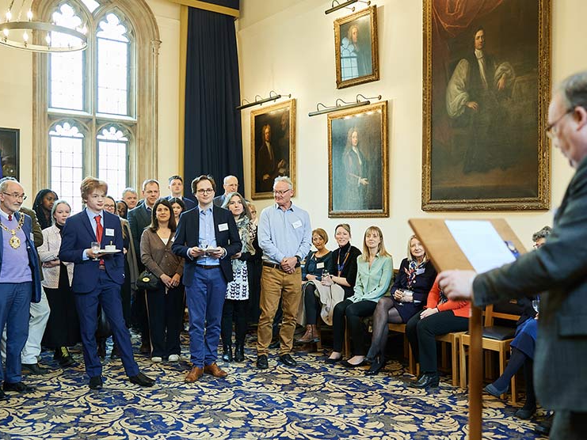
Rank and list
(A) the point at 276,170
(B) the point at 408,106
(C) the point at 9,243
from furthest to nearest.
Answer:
(A) the point at 276,170 → (B) the point at 408,106 → (C) the point at 9,243

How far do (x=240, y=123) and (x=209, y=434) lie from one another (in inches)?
326

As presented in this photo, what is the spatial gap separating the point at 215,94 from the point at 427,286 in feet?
22.5

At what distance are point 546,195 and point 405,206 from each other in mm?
2140

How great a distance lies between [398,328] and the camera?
240 inches

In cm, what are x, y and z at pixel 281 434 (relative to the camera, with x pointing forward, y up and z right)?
(416, -145, -8)

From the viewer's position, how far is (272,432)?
4188 mm

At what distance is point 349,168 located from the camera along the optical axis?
9193mm

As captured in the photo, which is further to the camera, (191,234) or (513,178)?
(513,178)

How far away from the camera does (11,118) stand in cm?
998

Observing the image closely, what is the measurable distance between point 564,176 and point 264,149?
5.69m

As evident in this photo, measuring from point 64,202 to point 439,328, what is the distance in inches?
151

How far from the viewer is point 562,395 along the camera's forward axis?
176cm

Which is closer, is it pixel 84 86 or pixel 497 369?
pixel 497 369

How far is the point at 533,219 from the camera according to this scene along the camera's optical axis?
22.1 feet

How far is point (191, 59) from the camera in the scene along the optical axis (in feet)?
37.4

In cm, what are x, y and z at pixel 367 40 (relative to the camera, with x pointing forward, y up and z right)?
(876, 255, 106)

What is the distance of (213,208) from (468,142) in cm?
337

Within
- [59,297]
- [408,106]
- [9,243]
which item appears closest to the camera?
[9,243]

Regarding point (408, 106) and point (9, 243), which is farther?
point (408, 106)

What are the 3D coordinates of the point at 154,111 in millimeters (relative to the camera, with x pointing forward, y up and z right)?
(11329, 2001, -2546)

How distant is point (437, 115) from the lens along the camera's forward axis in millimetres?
7810

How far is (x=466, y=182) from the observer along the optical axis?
24.4 feet
